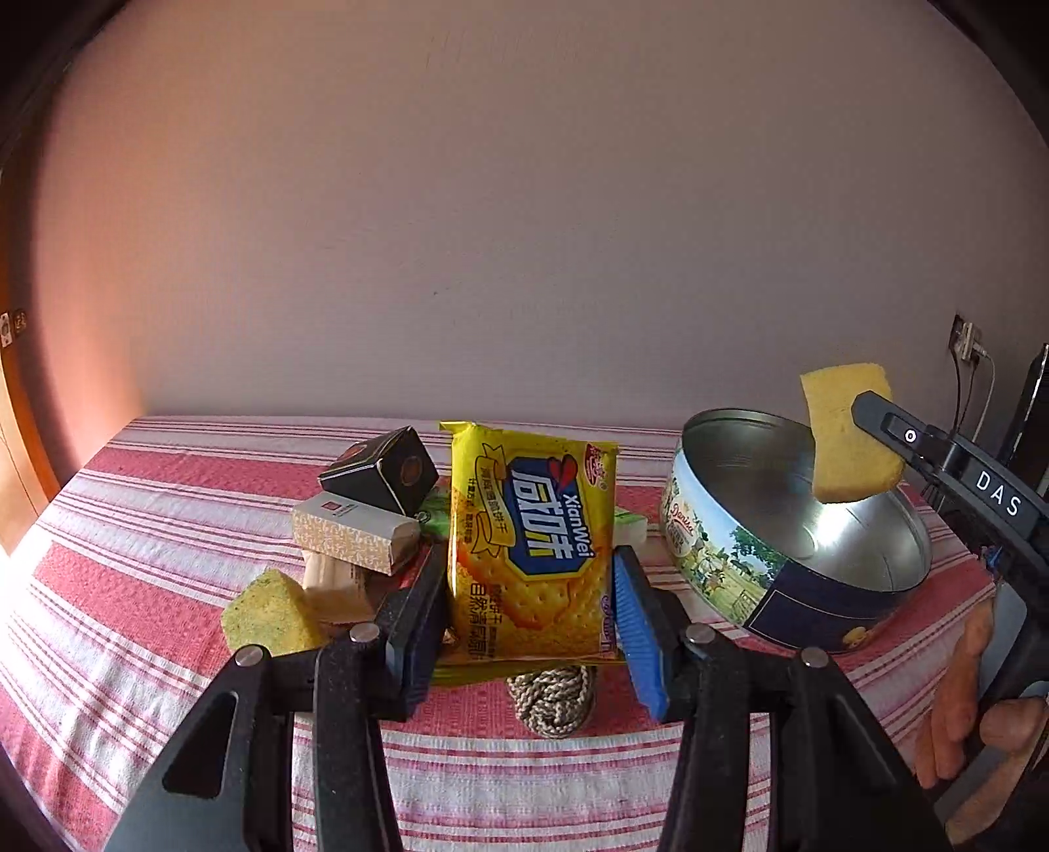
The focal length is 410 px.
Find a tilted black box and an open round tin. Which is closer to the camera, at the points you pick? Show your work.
Tilted black box: at (381, 469), depth ~ 23.8 cm
Open round tin: at (754, 551), depth ~ 20.7 cm
Comparison: 20.7 < 23.8
Closer to the camera: open round tin
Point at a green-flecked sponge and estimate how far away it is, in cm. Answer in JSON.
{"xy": [269, 617], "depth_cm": 16.1}
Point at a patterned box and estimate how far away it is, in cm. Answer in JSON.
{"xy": [351, 535], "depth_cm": 21.4}
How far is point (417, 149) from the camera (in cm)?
28.8
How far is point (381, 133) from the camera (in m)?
0.274
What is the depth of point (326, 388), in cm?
41.1
